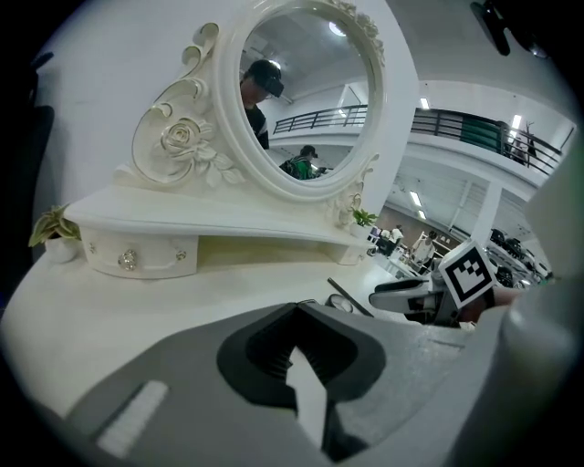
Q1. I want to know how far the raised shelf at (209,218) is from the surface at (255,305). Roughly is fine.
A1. 14 cm

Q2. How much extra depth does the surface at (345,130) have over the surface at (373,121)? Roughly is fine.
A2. 274 cm

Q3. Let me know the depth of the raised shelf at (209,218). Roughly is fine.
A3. 17 cm

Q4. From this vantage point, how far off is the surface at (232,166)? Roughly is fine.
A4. 24 cm

